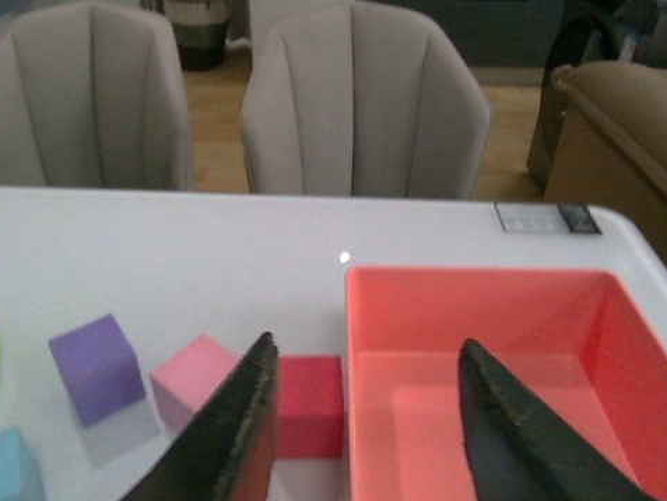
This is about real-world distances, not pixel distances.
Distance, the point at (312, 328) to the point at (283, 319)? Approx. 3.4 centimetres
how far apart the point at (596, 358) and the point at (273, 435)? Approx. 49.9 centimetres
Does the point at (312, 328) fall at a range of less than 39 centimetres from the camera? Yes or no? No
